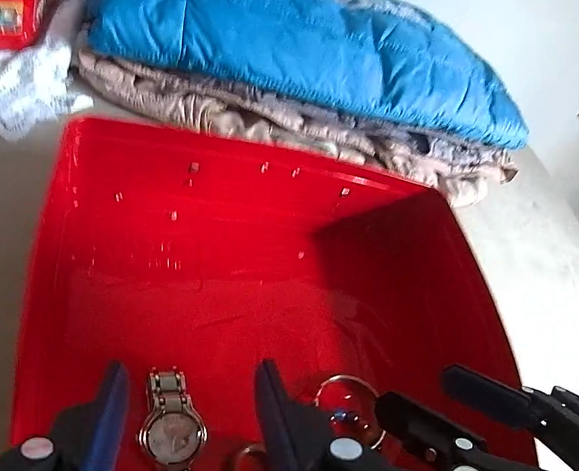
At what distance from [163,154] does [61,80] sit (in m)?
0.140

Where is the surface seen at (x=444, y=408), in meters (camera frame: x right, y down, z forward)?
(0.109, 0.110, 0.249)

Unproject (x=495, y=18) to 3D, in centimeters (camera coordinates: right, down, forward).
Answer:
(39.4, -38.7, 61.0)

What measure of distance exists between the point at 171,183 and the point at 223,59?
0.387 feet

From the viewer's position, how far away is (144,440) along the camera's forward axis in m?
0.154

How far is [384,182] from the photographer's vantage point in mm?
276

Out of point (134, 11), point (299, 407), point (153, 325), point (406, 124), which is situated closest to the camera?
point (299, 407)

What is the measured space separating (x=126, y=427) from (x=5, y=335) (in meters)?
0.076

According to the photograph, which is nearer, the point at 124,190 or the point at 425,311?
the point at 124,190

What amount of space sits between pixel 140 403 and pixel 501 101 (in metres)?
0.469

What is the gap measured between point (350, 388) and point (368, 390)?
0.014 metres

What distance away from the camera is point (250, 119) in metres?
0.333

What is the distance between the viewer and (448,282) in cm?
27.0

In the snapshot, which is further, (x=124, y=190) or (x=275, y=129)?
(x=275, y=129)

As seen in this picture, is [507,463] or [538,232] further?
[538,232]

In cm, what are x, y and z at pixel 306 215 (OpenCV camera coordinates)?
(1.2, -1.4, 28.8)

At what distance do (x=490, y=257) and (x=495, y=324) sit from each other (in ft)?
0.627

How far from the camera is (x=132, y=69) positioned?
11.92 inches

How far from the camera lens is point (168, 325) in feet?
0.687

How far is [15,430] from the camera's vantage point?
92 millimetres

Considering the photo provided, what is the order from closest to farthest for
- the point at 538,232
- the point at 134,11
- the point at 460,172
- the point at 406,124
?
the point at 134,11, the point at 406,124, the point at 460,172, the point at 538,232

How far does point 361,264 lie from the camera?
0.992ft

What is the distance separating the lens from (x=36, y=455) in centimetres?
6.0
